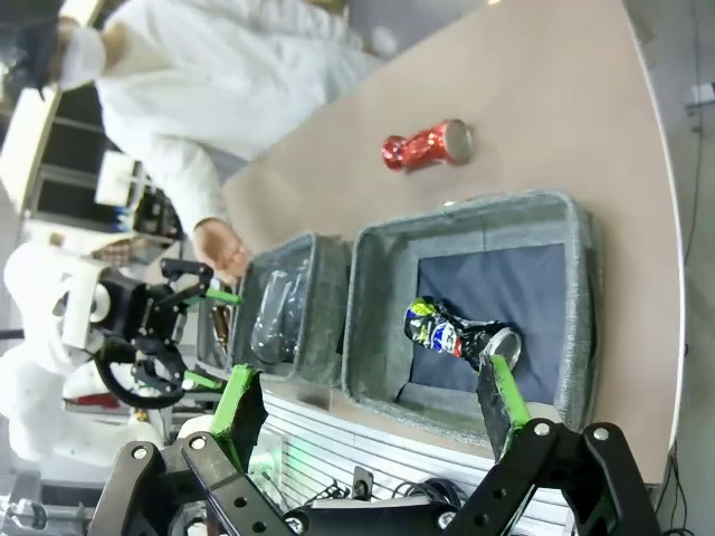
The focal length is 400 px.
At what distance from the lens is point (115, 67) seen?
2.408ft

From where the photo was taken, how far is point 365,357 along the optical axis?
51.4 cm

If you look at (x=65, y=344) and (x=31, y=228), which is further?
(x=31, y=228)

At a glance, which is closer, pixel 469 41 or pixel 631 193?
pixel 631 193

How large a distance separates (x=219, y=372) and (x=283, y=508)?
0.438 m

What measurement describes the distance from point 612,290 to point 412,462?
478 mm

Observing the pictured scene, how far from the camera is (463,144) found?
48.0cm

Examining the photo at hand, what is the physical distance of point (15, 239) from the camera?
3.774 m

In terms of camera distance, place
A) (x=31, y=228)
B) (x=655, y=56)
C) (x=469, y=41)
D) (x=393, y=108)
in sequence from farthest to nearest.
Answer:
(x=31, y=228) > (x=655, y=56) > (x=393, y=108) > (x=469, y=41)

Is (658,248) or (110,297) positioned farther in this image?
(110,297)

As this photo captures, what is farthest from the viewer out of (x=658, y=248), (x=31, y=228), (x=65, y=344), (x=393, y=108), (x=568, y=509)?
(x=31, y=228)

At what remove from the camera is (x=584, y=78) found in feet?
1.192

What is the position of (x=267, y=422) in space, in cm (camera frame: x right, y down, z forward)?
(-25.6, 41.5, 108.1)

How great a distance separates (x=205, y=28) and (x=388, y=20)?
5.866ft

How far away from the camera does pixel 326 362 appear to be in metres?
0.548

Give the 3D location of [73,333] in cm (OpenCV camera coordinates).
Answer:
(-27.7, 5.6, 32.5)

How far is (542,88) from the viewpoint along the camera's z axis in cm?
40.7

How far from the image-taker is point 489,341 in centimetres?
38.1

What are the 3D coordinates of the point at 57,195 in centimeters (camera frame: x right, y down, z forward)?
(-398.2, -105.9, 427.9)

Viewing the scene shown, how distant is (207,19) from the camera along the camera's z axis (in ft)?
2.457

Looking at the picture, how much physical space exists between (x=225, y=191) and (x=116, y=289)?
901 mm

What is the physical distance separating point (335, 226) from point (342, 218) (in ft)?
0.070

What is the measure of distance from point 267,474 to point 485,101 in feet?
3.307
